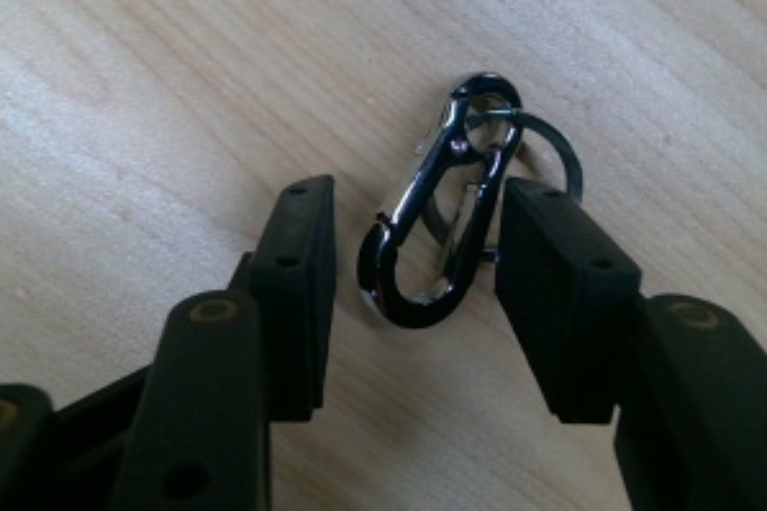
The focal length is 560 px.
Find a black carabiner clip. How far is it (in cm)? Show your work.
Position in the image: (473, 142)
Opposite edges: (360, 282), (542, 120)
Apparent size = √((542 − 360)² + (282 − 120)²) = 244 px
Physical size ≈ 4.1 cm
Distance = focal length × physical size / apparent size = 560 × 4.1 / 244 = 9.4 cm
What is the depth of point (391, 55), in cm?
10.7
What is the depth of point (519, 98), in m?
0.105
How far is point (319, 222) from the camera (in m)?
0.080
